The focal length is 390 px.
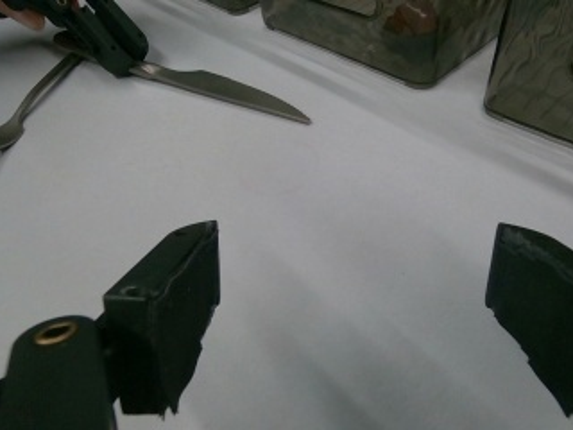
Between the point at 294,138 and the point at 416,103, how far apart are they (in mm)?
69

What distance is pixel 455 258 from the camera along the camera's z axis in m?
0.143

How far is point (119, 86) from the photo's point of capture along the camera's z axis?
27.0 cm

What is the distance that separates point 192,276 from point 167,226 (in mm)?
108

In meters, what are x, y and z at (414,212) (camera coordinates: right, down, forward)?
(0.054, -0.001, 0.160)

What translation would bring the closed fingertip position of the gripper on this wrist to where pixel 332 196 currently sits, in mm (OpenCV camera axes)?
(4, -15, 63)

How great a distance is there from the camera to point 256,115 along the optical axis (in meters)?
0.223

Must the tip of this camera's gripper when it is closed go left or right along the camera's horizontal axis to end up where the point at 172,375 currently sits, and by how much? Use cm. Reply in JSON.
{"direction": "left", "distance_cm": 3.7}

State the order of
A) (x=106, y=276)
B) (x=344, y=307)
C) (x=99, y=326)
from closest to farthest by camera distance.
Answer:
(x=99, y=326)
(x=344, y=307)
(x=106, y=276)

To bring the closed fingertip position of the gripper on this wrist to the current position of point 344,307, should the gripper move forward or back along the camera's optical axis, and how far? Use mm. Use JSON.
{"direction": "forward", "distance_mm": 28}

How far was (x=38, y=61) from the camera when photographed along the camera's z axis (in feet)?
1.029

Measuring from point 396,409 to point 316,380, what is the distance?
1.03 inches

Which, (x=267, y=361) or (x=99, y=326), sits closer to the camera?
(x=99, y=326)

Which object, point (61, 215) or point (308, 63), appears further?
point (308, 63)

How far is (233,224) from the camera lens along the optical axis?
0.173 m

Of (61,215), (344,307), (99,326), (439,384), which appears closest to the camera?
(99,326)

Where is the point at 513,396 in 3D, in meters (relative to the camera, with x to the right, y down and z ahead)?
(0.067, 0.054, 0.110)

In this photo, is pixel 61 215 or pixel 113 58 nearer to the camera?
pixel 61 215

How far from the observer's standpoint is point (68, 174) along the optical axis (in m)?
0.216

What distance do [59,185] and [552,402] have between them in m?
0.232

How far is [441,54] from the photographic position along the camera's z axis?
20.2 centimetres

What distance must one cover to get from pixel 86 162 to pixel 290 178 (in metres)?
0.117

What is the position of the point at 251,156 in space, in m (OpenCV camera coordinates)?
(-0.017, -0.030, 0.201)

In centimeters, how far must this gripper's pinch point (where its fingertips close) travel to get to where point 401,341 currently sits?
4.5

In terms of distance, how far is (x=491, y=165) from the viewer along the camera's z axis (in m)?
0.169

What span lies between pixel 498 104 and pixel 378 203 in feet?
0.274

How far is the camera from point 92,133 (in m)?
0.239
